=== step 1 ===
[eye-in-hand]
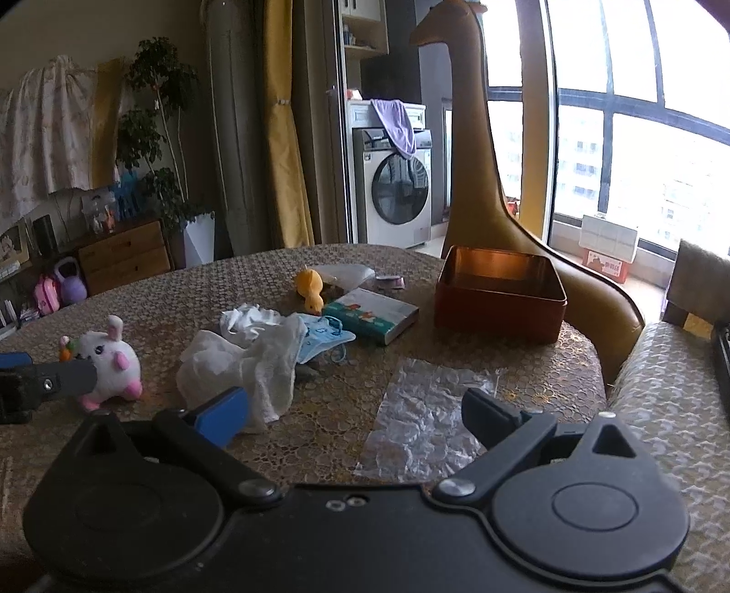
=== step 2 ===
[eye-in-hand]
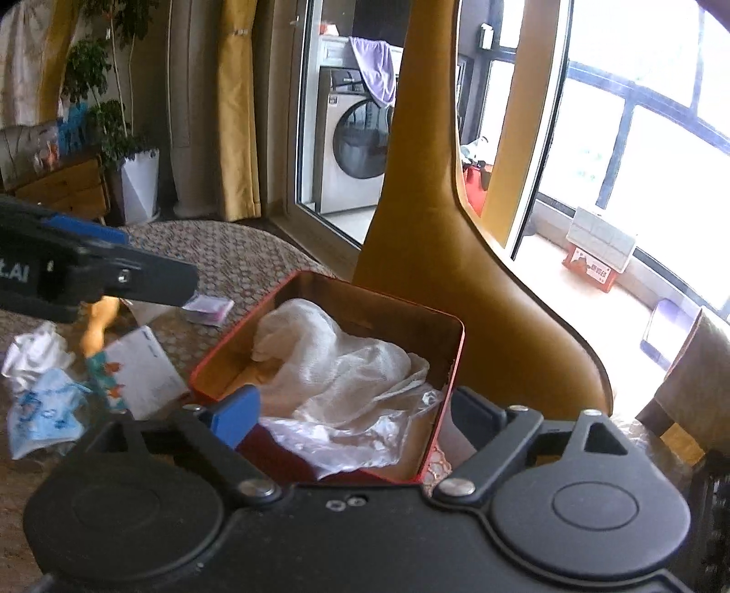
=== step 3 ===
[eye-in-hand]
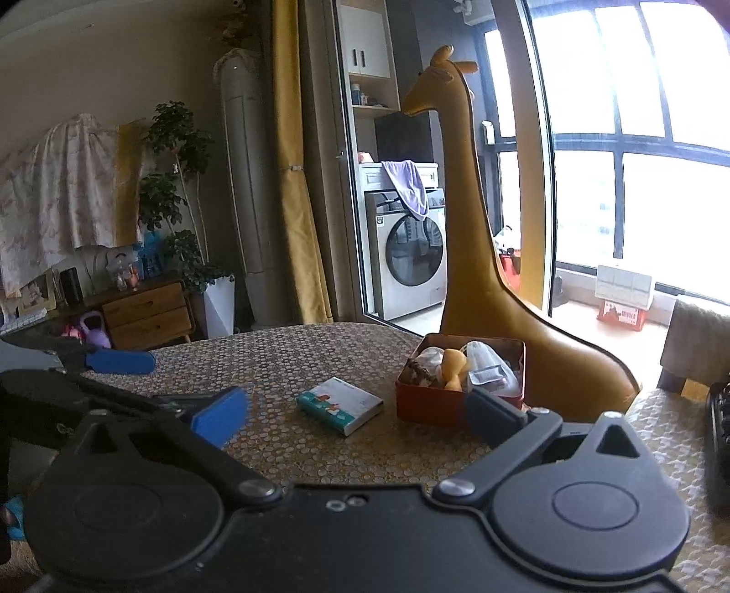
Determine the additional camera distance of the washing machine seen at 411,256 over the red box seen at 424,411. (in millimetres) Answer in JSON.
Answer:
{"estimate_mm": 1659}
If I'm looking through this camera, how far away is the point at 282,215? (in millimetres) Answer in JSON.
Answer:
{"estimate_mm": 1724}
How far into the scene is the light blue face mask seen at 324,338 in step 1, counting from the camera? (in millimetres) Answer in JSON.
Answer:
{"estimate_mm": 385}
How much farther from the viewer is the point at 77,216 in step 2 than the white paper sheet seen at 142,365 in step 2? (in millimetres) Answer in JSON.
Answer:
{"estimate_mm": 941}
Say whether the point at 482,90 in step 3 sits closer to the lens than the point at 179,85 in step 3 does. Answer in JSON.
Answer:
{"estimate": false}
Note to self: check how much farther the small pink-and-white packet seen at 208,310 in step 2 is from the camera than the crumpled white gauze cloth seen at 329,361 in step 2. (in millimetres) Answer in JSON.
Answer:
{"estimate_mm": 95}
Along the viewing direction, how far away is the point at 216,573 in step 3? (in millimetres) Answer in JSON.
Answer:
{"estimate_mm": 35}
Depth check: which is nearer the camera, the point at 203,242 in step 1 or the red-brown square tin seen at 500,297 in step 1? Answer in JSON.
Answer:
{"estimate": "red-brown square tin seen at 500,297 in step 1"}
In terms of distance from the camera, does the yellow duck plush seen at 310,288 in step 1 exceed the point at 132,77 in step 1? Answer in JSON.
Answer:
{"estimate": false}
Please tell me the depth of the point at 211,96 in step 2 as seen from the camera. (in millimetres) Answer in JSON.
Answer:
{"estimate_mm": 1255}
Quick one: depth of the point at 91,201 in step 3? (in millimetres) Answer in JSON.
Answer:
{"estimate_mm": 1433}
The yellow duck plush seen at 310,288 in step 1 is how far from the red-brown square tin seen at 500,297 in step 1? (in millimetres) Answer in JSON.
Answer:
{"estimate_mm": 280}
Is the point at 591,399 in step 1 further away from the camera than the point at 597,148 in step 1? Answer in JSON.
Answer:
{"estimate": false}
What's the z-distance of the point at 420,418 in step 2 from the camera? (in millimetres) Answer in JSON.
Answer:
{"estimate_mm": 230}
